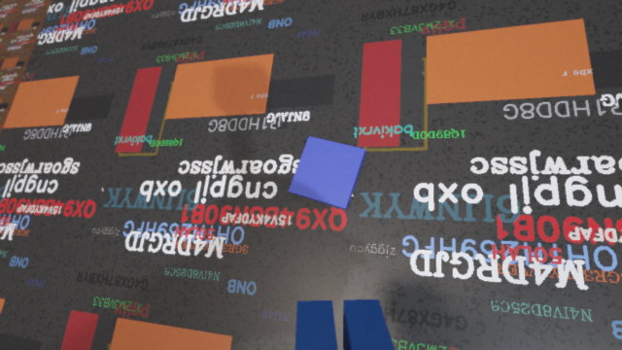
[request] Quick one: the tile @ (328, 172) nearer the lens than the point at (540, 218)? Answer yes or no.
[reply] No.
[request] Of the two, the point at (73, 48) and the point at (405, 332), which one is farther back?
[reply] The point at (73, 48) is more distant.
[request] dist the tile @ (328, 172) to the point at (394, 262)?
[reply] That's roughly 8.1 cm.
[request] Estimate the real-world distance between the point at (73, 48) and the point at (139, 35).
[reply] Looks like 9.8 cm.
